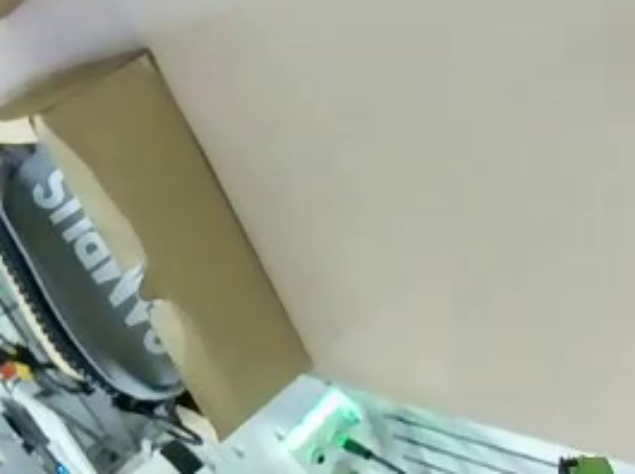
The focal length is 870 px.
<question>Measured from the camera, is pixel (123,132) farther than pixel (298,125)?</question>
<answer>yes</answer>
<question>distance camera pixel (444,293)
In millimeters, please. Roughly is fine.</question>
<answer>Looks like 424 mm.</answer>
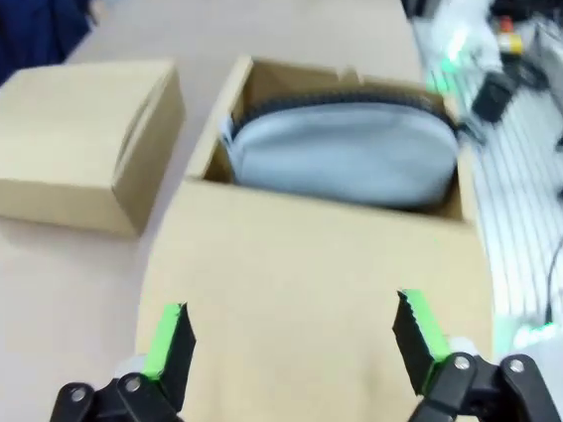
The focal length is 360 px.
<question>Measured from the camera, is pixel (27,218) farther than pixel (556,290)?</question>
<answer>no</answer>
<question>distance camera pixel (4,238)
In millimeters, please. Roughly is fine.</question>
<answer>Looks like 332 mm.</answer>
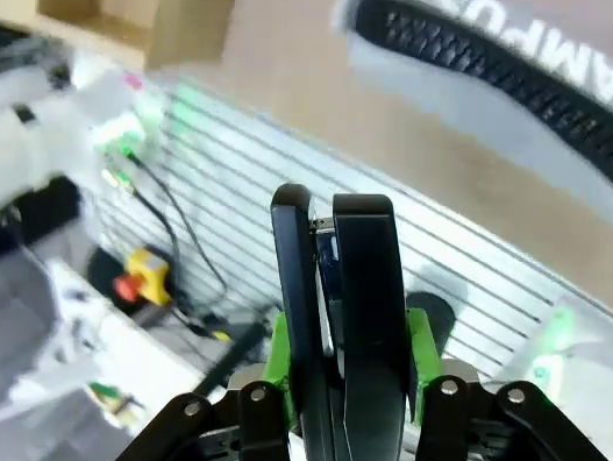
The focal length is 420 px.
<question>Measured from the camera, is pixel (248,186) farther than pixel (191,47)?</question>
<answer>yes</answer>
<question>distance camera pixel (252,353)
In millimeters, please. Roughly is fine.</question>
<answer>Looks like 518 mm.</answer>
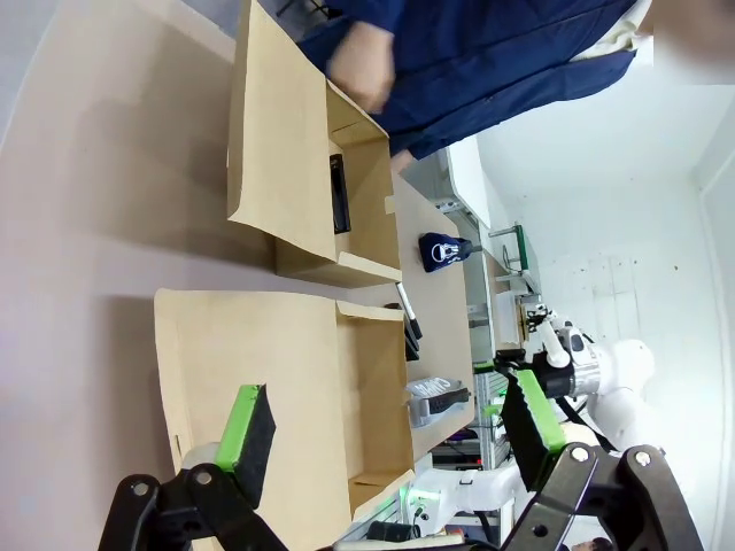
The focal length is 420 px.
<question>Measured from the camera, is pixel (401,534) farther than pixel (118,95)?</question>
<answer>yes</answer>
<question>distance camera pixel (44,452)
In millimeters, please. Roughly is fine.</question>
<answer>Looks like 216 mm.</answer>
